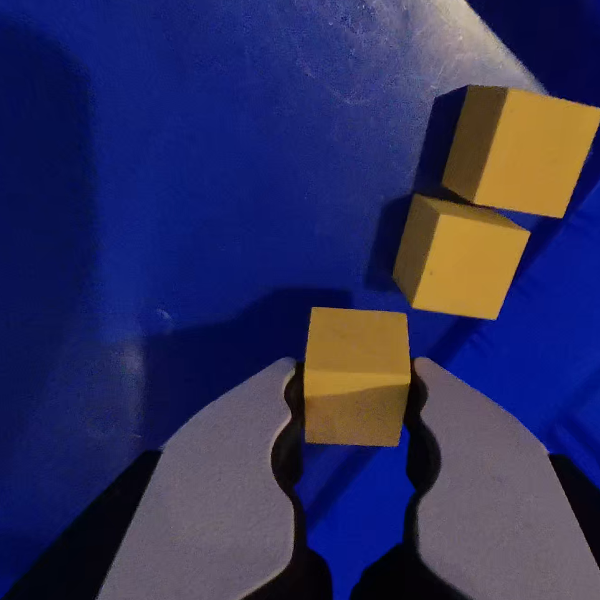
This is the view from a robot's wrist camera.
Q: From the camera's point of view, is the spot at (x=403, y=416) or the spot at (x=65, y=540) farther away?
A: The farther one is the spot at (x=403, y=416).
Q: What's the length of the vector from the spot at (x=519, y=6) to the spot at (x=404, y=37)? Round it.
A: About 0.03 m apart.
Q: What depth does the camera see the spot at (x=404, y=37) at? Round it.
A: Close to 0.14 m.
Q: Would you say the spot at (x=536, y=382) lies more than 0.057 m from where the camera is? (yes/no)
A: yes
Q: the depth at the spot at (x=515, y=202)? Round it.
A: Around 0.13 m.
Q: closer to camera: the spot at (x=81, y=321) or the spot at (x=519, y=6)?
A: That would be the spot at (x=519, y=6).
